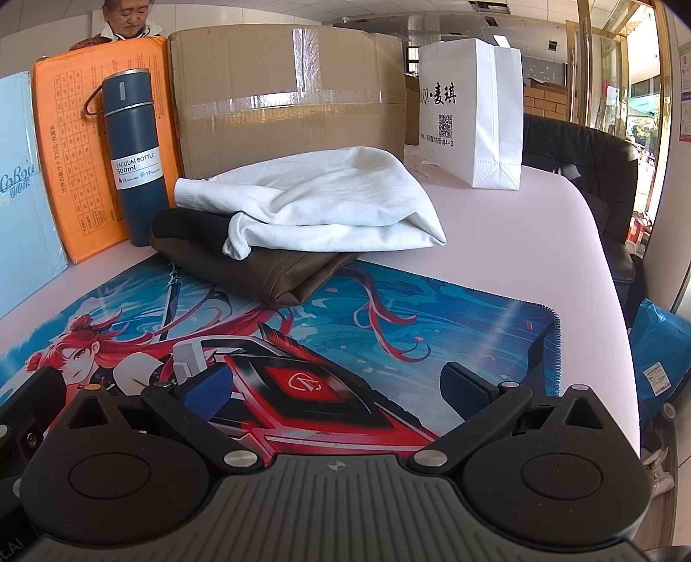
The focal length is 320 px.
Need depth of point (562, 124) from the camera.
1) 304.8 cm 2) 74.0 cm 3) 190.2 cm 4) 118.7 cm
4) 118.7 cm
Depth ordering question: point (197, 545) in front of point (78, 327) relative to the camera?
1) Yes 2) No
1) Yes
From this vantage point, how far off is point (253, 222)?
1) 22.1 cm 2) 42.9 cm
1) 22.1 cm
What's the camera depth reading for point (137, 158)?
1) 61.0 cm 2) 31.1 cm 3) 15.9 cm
2) 31.1 cm
